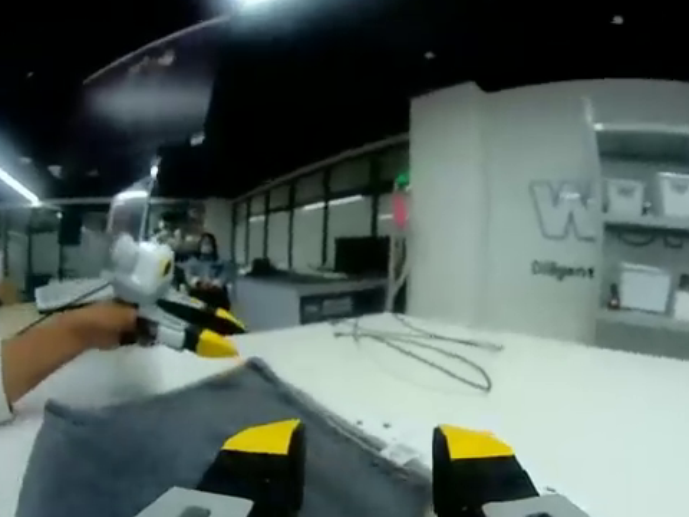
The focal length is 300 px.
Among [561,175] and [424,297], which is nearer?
[561,175]

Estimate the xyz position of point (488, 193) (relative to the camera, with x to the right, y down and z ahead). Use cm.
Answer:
(123.1, -58.7, 239.1)

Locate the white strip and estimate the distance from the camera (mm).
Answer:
(376, 432), 304 mm

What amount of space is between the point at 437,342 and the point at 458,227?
200.0 cm

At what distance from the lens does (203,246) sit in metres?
3.44

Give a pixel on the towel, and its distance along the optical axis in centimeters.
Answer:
(139, 461), 19.2 centimeters

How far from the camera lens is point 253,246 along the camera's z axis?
6305 millimetres

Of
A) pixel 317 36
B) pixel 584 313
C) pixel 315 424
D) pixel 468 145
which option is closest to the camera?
pixel 315 424

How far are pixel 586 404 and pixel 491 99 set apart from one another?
2.85 metres

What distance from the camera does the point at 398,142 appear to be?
146.57 inches

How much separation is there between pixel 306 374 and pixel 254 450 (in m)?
0.43

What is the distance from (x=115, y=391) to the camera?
0.33 m

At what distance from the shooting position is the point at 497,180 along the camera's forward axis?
234.7cm

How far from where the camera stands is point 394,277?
9.113ft

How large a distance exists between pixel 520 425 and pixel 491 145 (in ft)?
8.71

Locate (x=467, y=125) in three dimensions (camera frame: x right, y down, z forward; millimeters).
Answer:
(1074, -1215, 2400)

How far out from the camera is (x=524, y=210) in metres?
2.18

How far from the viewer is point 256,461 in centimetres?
7.3

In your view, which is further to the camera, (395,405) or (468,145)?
(468,145)
